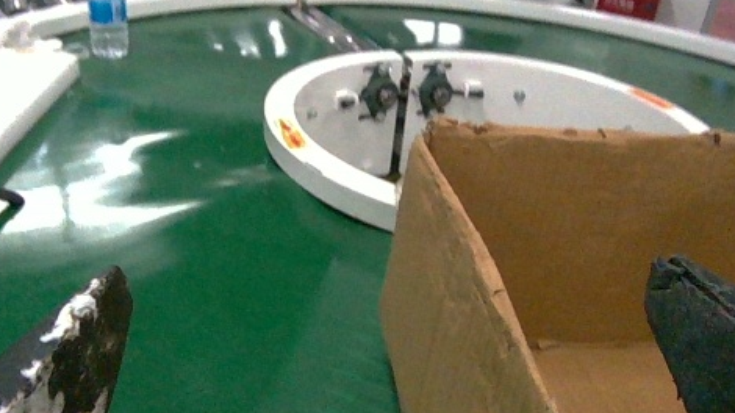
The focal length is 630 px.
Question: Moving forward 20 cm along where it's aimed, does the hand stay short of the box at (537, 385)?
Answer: No.

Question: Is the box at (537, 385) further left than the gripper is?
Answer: No.

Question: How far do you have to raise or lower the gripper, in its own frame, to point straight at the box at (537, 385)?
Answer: 11.6 cm down.

